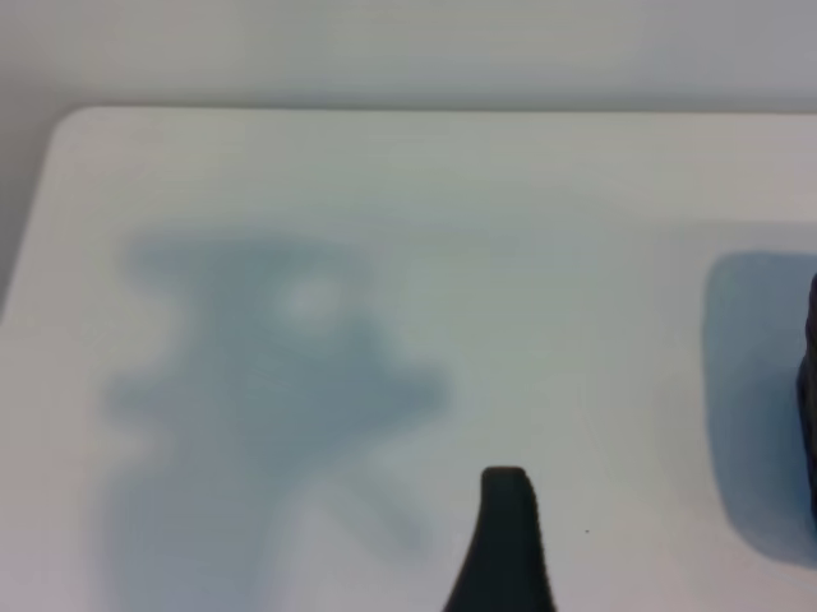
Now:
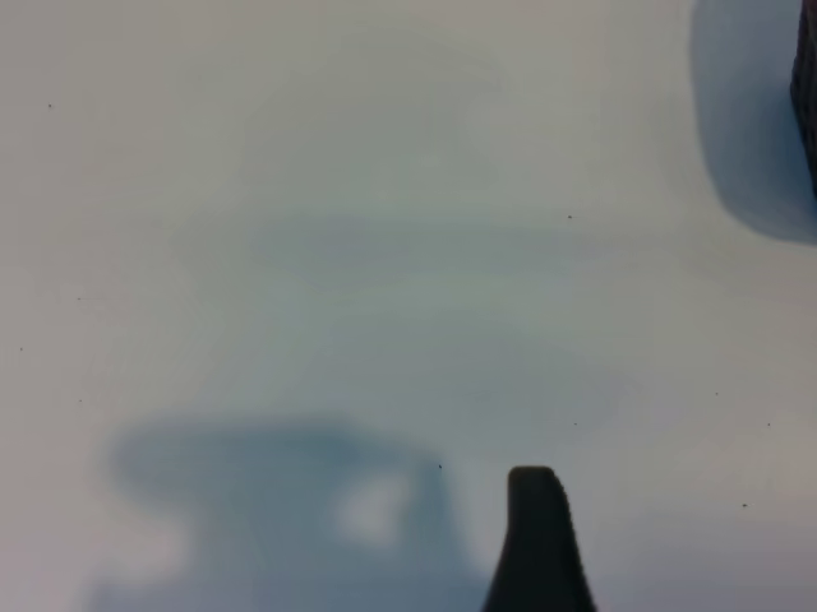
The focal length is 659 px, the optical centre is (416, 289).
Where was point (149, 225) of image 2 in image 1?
[164, 549]
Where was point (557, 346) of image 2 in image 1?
out of view
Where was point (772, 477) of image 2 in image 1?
out of view
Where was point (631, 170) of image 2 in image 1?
[634, 487]
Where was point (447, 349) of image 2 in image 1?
out of view
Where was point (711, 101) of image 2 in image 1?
[717, 399]
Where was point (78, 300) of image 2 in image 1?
out of view
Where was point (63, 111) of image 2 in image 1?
[73, 409]
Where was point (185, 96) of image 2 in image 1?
[193, 390]
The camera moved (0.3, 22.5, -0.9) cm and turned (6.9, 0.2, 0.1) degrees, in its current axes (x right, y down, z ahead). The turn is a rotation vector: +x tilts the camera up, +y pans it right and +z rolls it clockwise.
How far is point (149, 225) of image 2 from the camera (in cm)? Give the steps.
Same point in image 1: (164, 549)
Lens distortion: small
Corrected for the turn = (164, 549) rotated by (-6.9, -0.2, -0.1) degrees = (147, 647)
Shift in y = 647 − 225 = 422 px
Pixels from centre = 647 − 289 = 358 px
Depth = (focal length × move down − pixels from centre × move ahead) ÷ shift = (659 × 22.5 − 358 × (-0.9)) ÷ 422 = (14827.5 − (-322.2)) ÷ 422 = 15149.7 ÷ 422 = 35.9 cm
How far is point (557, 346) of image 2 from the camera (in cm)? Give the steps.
Same point in image 1: out of view, so can't triangulate
Depth ≈ 32.5 cm
